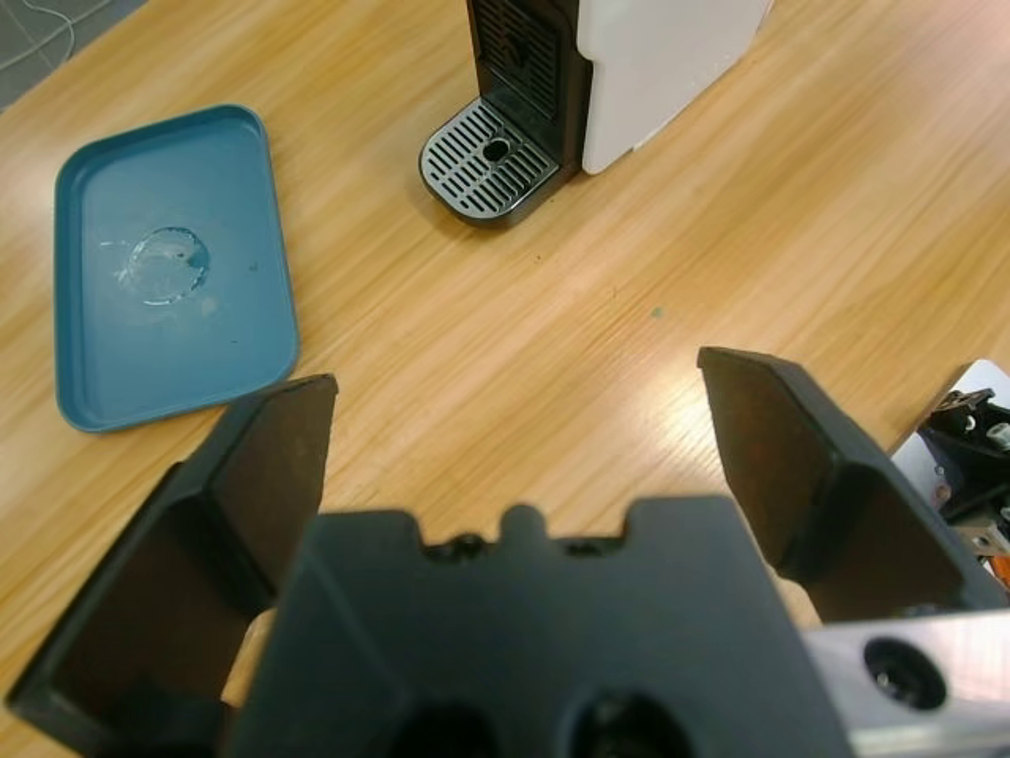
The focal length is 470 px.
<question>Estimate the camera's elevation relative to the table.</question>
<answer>Approximately 12.1 inches.</answer>
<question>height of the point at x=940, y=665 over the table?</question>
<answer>Approximately 10.1 inches.</answer>
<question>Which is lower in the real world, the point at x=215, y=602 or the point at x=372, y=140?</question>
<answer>The point at x=372, y=140.</answer>
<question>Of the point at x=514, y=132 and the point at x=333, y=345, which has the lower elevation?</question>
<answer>The point at x=333, y=345.</answer>
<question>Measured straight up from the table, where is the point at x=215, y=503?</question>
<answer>Approximately 9.3 inches.</answer>
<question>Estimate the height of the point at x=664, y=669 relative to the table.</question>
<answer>Approximately 10.3 inches.</answer>
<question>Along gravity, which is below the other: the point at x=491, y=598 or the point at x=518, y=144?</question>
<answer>The point at x=518, y=144.</answer>
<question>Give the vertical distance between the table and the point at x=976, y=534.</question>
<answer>Approximately 1.0 inches.</answer>
